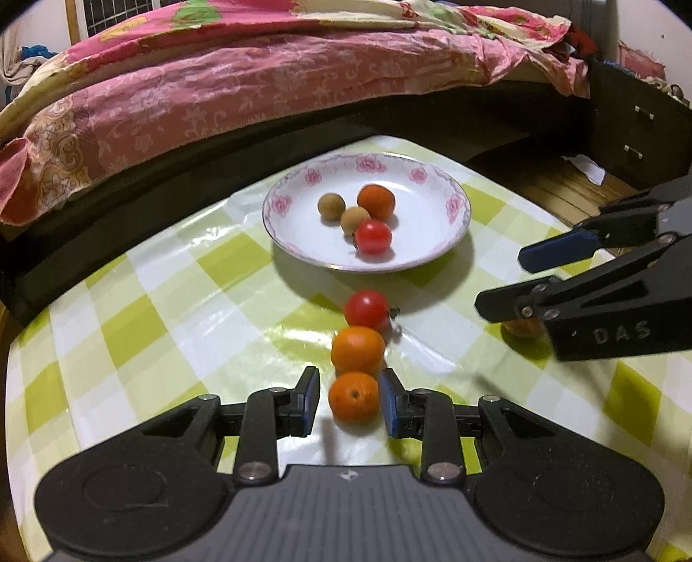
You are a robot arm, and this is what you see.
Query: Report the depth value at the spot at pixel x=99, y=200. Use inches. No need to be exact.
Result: 10 inches
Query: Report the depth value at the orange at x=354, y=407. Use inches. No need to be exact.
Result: 6 inches
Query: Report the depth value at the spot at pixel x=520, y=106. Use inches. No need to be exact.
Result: 24 inches
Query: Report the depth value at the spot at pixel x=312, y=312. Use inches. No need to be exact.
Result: 9 inches
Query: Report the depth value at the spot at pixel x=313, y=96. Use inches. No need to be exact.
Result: 13 inches
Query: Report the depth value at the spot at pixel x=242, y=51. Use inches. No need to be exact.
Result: 10 inches
